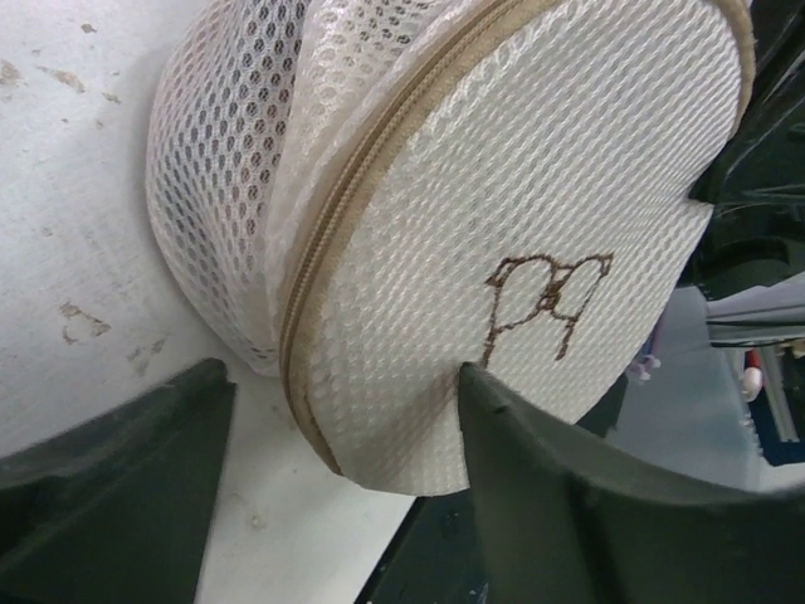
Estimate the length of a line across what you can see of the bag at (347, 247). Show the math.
Actual span ≈ 18.0 cm
Edge pixels: (160, 247), (693, 247)
Span in pixels = 693 - 160 = 533 px
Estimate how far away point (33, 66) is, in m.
0.157
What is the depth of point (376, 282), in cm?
11.7
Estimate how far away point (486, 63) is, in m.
0.103
